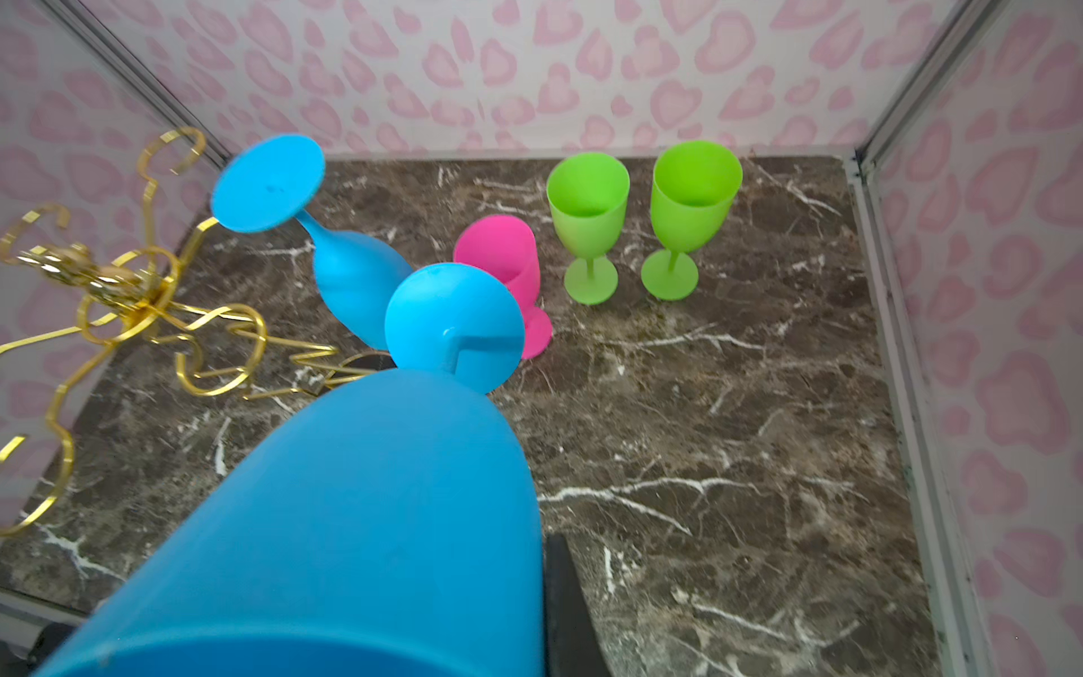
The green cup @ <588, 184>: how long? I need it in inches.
I'd put the green cup @ <588, 184> at 7 in.
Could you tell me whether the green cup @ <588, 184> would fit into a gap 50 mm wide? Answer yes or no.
no
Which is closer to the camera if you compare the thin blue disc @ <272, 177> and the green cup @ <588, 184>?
That's the thin blue disc.
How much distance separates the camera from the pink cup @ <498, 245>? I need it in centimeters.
Looks like 41 cm.
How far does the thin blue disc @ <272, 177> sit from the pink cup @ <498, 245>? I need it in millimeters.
~207 mm
